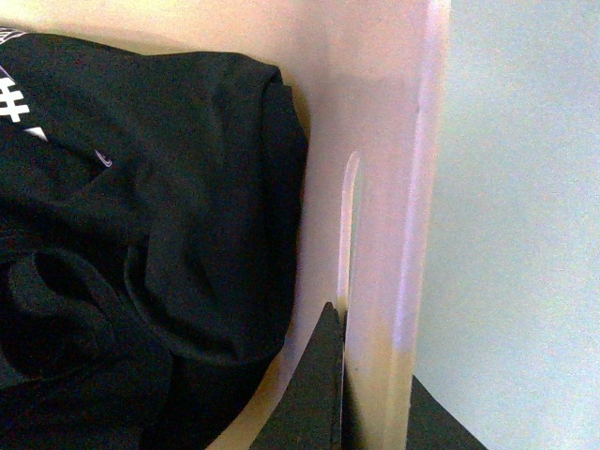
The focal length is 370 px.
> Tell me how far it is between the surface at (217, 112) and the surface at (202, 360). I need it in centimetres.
about 11.9 centimetres
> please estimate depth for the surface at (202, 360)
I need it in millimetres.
about 181 millimetres
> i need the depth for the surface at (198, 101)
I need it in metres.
about 0.178 metres
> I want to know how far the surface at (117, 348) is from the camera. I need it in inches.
about 8.0 inches
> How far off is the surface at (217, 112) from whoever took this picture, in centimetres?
about 17.6 centimetres
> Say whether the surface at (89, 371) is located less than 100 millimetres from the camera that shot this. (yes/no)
no
